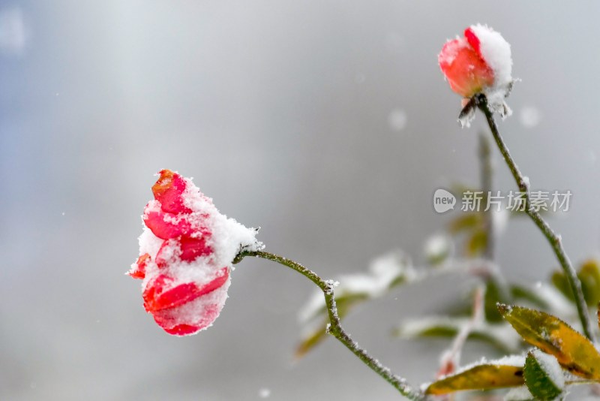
Q1. Depth to the snow-covered rose bud at (187,255), please. I need it in m.
A1. 0.217 m.

Q2. Estimate the distance from the camera to the yellow leaf at (479,379). I need it in m.
A2. 0.223 m.

Q3. Depth reading at the red flower petal at (178,292) in m?
A3. 0.213 m.

Q4. depth from camera for the thorny stem at (540,220)
I need it in m.
A4. 0.235 m.

Q5. depth of pixel (165,318)
I need it in m.
A5. 0.216 m.

Q6. What's the distance to pixel (490,38) from the camera position in m?
A6. 0.243 m.

Q7. Could you estimate how far pixel (483,94) is from the camera in m?
A7. 0.244 m.

